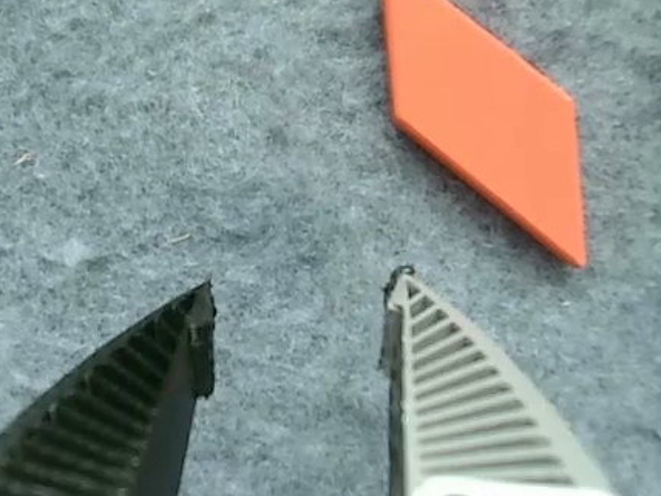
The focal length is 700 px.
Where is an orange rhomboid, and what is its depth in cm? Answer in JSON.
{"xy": [482, 108], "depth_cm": 14.1}
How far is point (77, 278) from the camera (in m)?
0.158
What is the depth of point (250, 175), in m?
0.153
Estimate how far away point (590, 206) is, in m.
0.147
